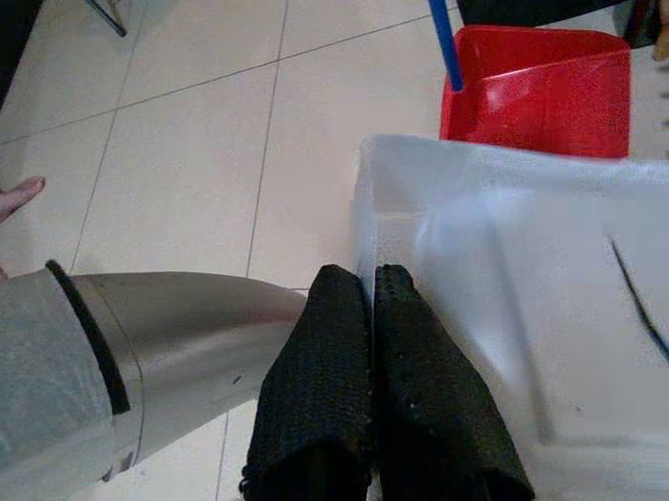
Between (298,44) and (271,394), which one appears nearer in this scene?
(271,394)

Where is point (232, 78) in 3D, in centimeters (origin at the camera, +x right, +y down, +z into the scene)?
(-24.2, -40.9, 101.8)

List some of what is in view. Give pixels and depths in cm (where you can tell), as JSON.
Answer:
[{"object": "dustpan", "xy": [538, 88], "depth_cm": 68.7}, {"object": "white sheet", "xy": [502, 262]}]

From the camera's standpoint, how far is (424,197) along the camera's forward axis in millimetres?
122

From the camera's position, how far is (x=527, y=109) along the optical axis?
0.686m

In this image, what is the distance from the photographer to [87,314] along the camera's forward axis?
0.595ft

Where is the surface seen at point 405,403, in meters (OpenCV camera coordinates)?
(0.010, 0.022, 0.060)

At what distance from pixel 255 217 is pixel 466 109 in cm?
45.4

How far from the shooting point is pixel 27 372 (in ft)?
0.522

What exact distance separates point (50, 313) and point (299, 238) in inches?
25.65

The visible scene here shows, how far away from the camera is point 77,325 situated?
0.174 metres

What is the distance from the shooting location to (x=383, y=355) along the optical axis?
0.068 meters

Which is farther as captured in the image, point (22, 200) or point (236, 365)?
point (22, 200)

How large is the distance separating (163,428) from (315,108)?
2.591ft

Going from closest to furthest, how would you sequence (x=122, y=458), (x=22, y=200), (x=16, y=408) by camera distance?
(x=16, y=408) < (x=122, y=458) < (x=22, y=200)

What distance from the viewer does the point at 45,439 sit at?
0.157 m

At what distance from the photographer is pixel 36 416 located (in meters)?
0.156

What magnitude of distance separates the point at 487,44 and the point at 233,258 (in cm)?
60.5
